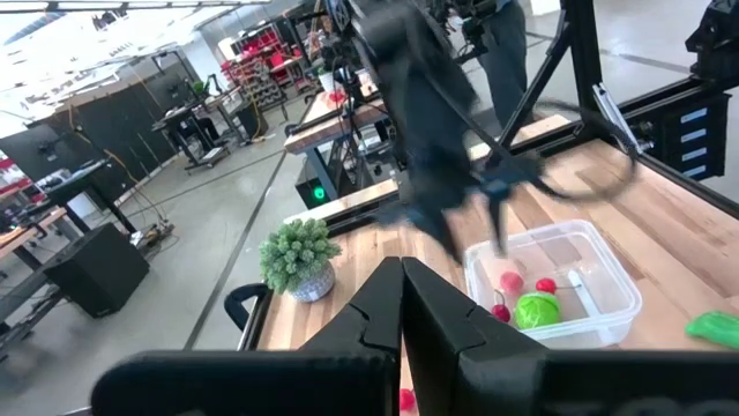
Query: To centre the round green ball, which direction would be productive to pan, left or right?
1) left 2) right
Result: 2
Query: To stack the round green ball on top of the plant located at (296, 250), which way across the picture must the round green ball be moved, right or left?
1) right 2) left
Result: 2
